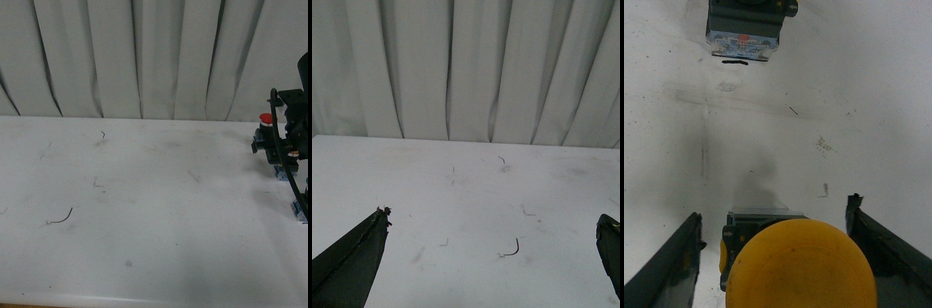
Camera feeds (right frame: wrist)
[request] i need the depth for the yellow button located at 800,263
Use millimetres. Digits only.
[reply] 63
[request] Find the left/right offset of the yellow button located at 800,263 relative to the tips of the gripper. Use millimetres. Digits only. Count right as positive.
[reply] 7
